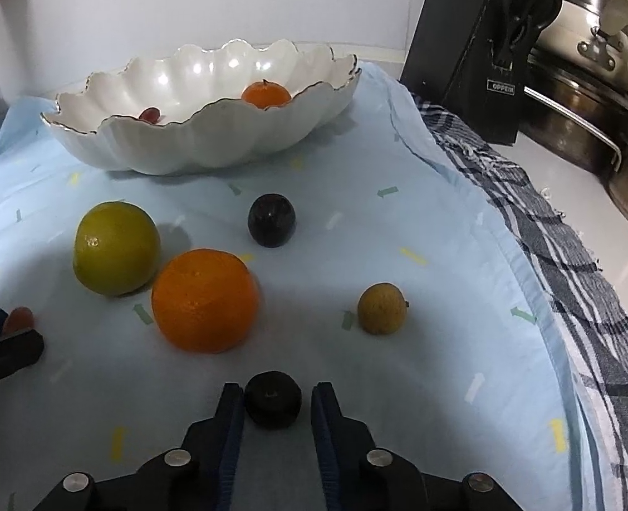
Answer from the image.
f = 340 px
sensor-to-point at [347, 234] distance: 19.4 cm
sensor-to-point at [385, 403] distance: 12.5 cm
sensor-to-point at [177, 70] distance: 35.6 cm
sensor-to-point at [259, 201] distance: 18.6 cm
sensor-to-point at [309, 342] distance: 14.4 cm
